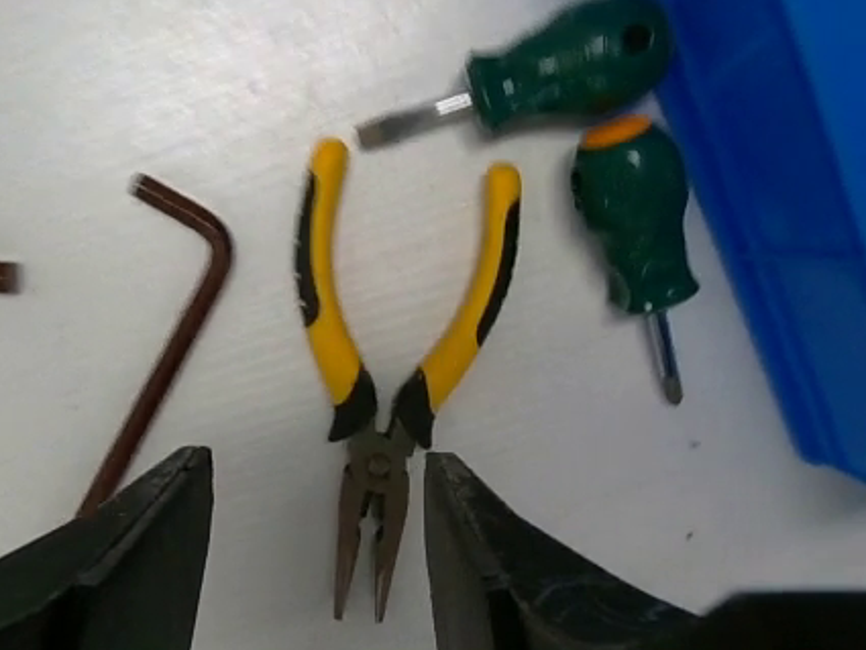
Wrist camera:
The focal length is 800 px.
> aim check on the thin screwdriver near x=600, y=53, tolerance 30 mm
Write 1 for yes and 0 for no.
0
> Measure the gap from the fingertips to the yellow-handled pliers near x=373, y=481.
126 mm
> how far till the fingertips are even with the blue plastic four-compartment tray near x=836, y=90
86 mm
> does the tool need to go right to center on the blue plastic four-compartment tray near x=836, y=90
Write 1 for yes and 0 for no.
1
